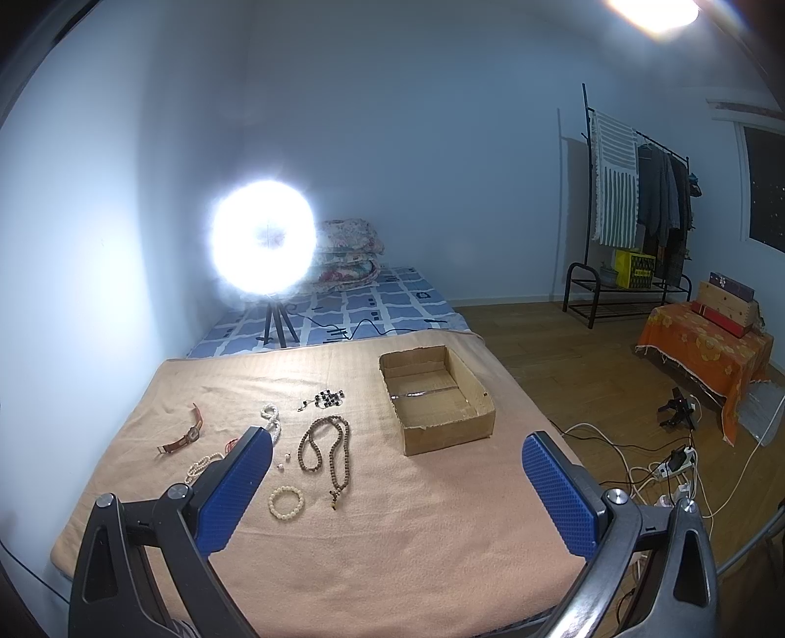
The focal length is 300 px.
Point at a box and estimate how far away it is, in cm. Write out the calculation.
Location: (442, 406)
Endpoints: (394, 406), (481, 384)
Apparent span = √((481 − 394)² + (406 − 384)²) = 90 px
Real span ≈ 18.0 cm
Distance = focal length × real span ÷ apparent span = 300 × 18.0 ÷ 90 = 60.0 cm
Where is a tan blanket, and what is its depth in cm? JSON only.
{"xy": [445, 541], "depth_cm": 33.3}
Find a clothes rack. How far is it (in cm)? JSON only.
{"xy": [639, 302], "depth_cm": 209.4}
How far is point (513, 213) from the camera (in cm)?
187.4
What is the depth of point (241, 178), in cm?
141.7
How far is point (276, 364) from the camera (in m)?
0.776
